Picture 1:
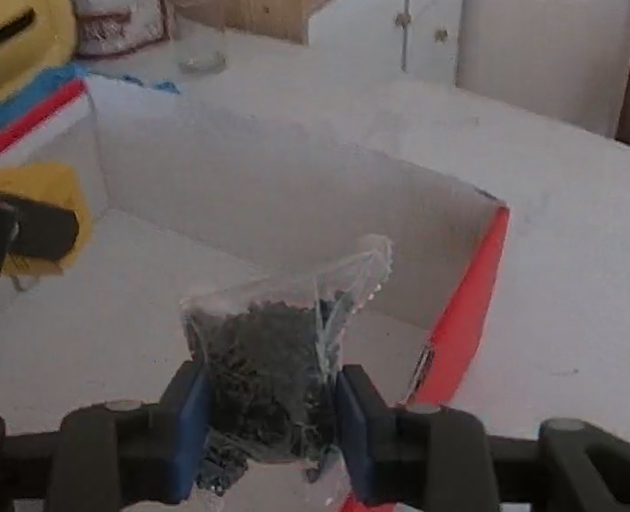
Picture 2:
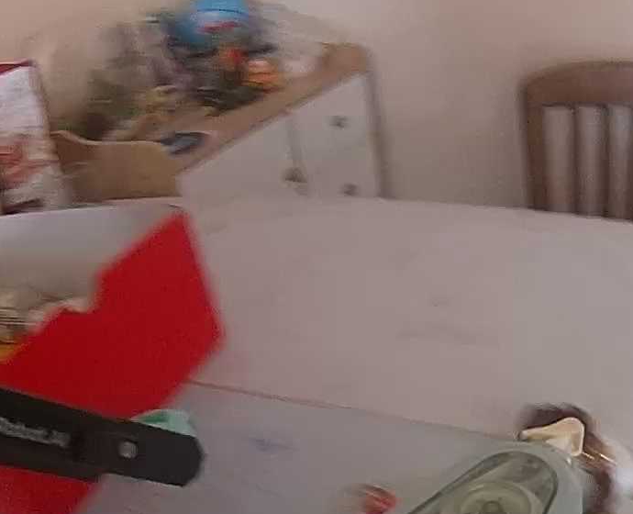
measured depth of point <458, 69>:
125.1 cm
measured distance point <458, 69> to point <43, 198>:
78.1 cm
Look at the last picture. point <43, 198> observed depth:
84.3 cm
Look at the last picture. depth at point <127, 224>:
50.2 cm
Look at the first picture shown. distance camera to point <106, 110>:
41.1 cm
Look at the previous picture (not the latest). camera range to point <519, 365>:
37.0 cm
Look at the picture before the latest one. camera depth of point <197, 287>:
41.4 cm
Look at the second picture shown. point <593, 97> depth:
106.1 cm
